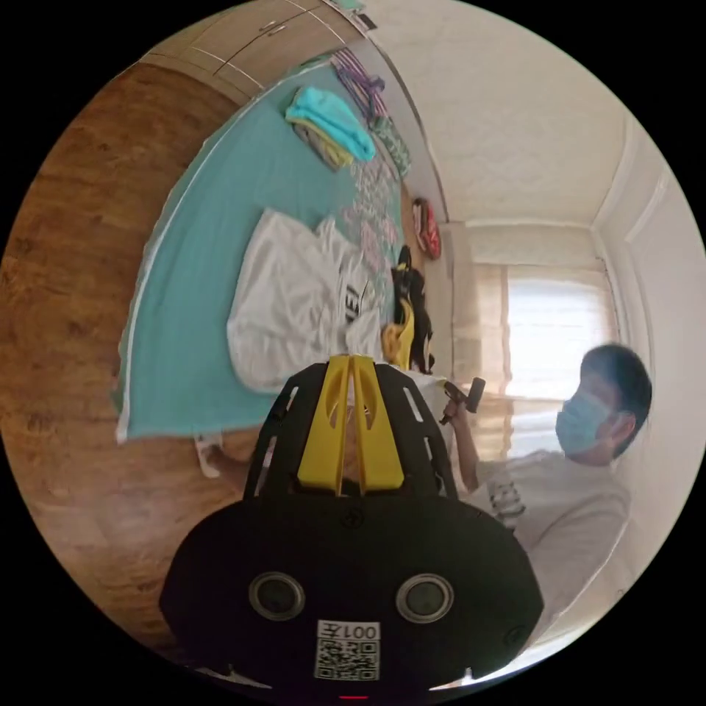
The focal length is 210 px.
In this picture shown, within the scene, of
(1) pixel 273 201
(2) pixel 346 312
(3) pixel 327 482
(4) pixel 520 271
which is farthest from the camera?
(4) pixel 520 271

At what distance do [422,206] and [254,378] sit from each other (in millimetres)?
2578

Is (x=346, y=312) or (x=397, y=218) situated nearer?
(x=346, y=312)

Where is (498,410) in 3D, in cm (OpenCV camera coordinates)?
(171.7, 61.5, 210.7)

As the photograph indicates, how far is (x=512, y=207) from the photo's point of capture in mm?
1578

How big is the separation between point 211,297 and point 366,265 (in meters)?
0.68

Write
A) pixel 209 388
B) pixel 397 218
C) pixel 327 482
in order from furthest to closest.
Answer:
pixel 397 218 > pixel 209 388 > pixel 327 482

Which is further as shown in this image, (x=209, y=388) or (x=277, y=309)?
(x=277, y=309)

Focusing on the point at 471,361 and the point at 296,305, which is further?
the point at 471,361

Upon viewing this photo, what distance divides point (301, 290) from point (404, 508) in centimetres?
49.1

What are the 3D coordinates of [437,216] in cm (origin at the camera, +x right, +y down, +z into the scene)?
(108.2, -189.9, 225.0)

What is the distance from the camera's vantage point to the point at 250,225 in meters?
0.33

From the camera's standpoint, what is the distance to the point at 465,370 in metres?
2.28

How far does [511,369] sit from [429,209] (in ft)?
6.91

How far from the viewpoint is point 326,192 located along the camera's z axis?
56.1 cm

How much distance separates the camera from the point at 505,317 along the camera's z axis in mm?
2077

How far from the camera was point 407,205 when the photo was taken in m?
1.74

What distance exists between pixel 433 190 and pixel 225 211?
2.46 meters

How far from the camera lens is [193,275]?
0.25 metres

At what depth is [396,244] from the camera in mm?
1253

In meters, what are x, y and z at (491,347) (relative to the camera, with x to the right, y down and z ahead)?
(1.618, -0.145, 2.160)

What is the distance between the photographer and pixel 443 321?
239.2cm

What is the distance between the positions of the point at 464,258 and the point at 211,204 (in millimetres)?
2793
